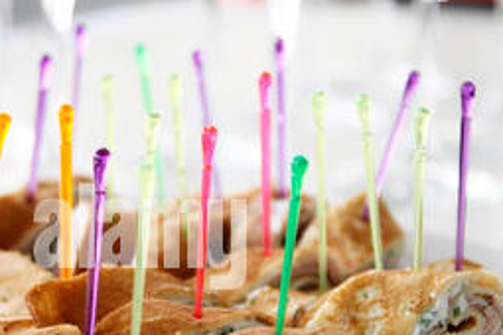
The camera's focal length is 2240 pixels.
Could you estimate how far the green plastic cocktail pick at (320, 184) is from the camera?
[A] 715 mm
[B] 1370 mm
A
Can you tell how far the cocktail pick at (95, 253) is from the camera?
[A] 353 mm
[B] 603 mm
B
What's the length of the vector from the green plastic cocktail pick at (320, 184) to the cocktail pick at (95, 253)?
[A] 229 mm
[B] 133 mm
B
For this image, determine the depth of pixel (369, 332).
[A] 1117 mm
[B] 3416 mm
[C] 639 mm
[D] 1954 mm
C
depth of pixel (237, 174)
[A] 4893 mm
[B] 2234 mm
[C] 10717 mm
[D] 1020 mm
D
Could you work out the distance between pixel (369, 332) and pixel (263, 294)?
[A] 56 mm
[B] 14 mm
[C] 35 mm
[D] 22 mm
A
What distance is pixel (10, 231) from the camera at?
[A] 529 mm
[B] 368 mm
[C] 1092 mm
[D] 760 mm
D
